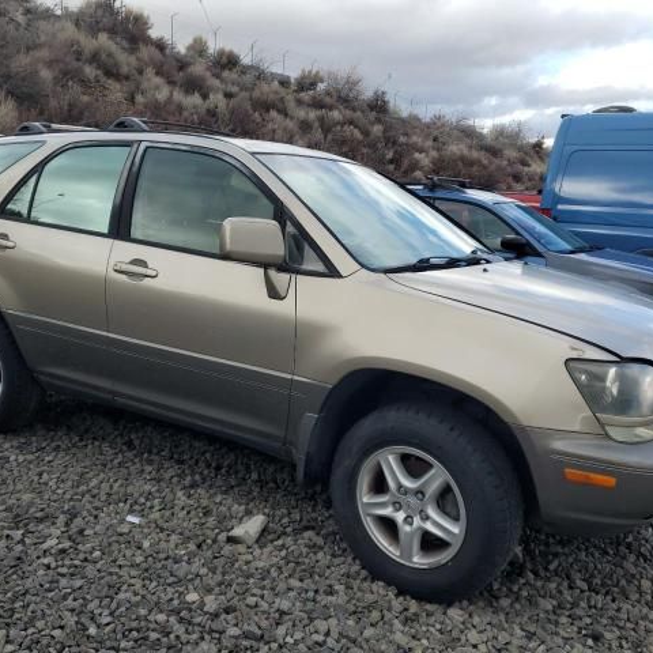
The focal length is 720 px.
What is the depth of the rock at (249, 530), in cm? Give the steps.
Opposite edges: (230, 541), (265, 515)
Physical size ~ 19.4 cm
Apparent size = sqrt((265 - 230)**2 + (541 - 515)**2) = 44 px
Depth = focal length * physical size / apparent size = 720 * 19.4 / 44 = 317.5 cm
